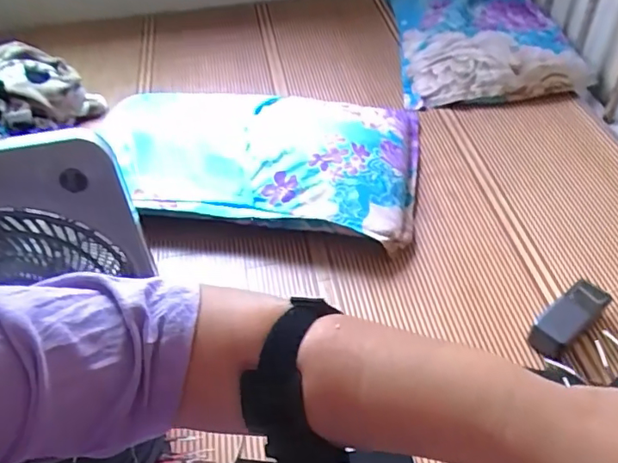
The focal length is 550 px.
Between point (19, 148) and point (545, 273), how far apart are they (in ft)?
3.057

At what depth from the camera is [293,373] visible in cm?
27.0

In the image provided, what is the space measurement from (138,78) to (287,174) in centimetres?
68.3

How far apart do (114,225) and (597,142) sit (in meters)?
0.987

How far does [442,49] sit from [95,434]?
1.220 m

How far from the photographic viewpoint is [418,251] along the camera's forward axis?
967mm

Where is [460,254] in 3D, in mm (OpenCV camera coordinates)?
(278, 42, 1004)

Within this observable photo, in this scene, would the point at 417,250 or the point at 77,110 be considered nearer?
the point at 417,250

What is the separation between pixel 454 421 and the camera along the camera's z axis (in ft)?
0.771

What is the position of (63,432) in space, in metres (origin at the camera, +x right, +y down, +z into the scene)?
(-0.117, 0.096, 0.262)

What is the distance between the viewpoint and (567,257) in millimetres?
1092

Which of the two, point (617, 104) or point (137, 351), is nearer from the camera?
point (137, 351)

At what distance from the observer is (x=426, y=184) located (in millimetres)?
1100

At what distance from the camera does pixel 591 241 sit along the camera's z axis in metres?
1.083

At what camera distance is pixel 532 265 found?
3.400 ft

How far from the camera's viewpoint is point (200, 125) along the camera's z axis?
118.7 centimetres

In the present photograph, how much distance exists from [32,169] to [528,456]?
59.1cm

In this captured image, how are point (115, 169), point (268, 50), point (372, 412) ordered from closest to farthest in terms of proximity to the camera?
point (372, 412) < point (115, 169) < point (268, 50)

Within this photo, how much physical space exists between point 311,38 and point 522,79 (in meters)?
0.485

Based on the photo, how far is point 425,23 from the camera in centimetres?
139.8

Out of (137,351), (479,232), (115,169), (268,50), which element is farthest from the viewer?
(268,50)

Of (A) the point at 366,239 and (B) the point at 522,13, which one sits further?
(B) the point at 522,13

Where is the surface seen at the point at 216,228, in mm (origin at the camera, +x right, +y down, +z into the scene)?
(-163, -5, 968)
